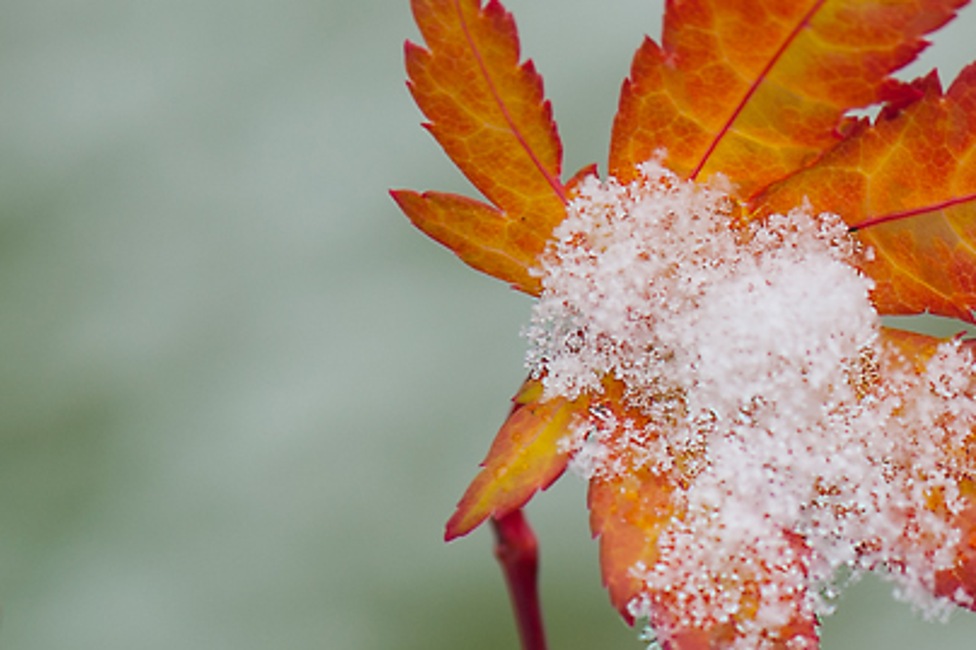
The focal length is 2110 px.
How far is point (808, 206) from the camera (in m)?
0.093
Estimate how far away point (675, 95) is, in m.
0.092
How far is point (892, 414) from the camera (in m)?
0.090
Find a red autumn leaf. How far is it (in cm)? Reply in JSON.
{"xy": [870, 228], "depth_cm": 9.2}
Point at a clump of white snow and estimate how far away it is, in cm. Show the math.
Position in the image: (750, 407)
Edge pixels: (585, 180), (928, 610)
Span in pixels = sqrt((928 - 585)**2 + (610 - 180)**2) = 550 px
Physical span ~ 2.3 cm
Distance = focal length * physical span / span in pixels = 2110 * 2.3 / 550 = 8.8 cm
